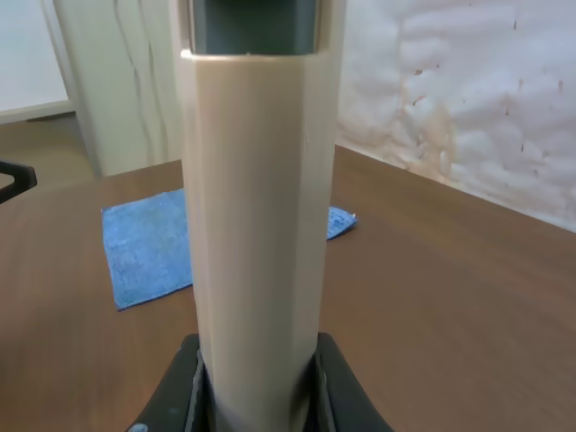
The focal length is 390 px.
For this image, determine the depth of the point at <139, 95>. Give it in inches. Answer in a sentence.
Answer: The camera is separated from the point at <139, 95> by 53 inches.
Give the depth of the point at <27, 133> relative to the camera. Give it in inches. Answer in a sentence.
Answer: The distance between the lens and the point at <27, 133> is 49 inches.
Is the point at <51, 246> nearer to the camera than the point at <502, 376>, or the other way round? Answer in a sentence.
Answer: From the camera's viewpoint, the closer of the point at <502, 376> and the point at <51, 246> is the point at <502, 376>.
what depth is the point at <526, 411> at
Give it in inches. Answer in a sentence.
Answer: From the viewpoint of this photo, the point at <526, 411> is 11 inches away.
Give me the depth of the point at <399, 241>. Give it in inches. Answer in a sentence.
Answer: As far as I can tell, the point at <399, 241> is 19 inches from the camera.
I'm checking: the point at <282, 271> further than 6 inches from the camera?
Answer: nope
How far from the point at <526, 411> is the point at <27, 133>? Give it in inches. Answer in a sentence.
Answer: The point at <526, 411> lies at a distance from the point at <27, 133> of about 58 inches.
